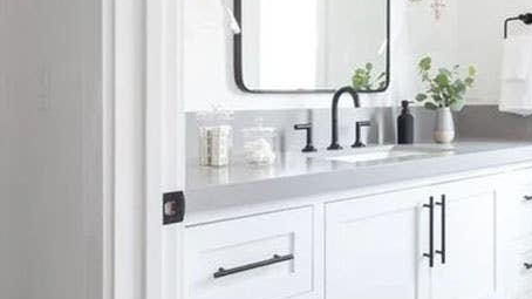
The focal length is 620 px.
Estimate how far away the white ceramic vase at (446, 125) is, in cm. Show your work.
Edge pixels: (445, 106), (444, 145)
True size ≈ 16.2 cm
Apparent size = √((445 - 444)² + (145 - 106)²) = 39 px
Depth = focal length · true size / apparent size = 620 · 16.2 / 39 = 257.5 cm
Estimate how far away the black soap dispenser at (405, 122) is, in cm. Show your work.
Edge pixels: (405, 99), (405, 145)
True size ≈ 19.0 cm
Apparent size = 145 - 99 = 46 px
Depth = focal length · true size / apparent size = 620 · 19.0 / 46 = 256.1 cm
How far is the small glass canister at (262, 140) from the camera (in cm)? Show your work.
Edge pixels: (260, 119), (260, 166)
True size ≈ 14.1 cm
Apparent size = 166 - 119 = 47 px
Depth = focal length · true size / apparent size = 620 · 14.1 / 47 = 186.0 cm
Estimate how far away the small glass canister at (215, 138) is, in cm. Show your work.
Edge pixels: (215, 108), (215, 168)
True size ≈ 17.9 cm
Apparent size = 168 - 108 = 60 px
Depth = focal length · true size / apparent size = 620 · 17.9 / 60 = 185.0 cm
